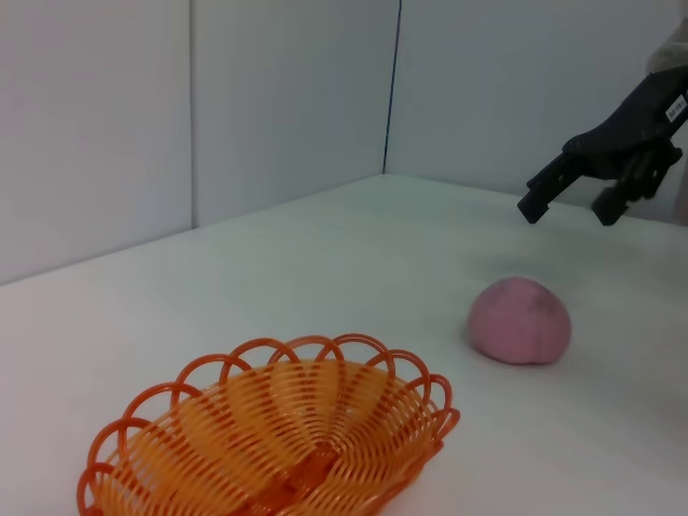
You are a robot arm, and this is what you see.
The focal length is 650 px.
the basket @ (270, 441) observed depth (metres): 0.31
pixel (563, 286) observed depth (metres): 0.55
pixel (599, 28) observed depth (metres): 0.75
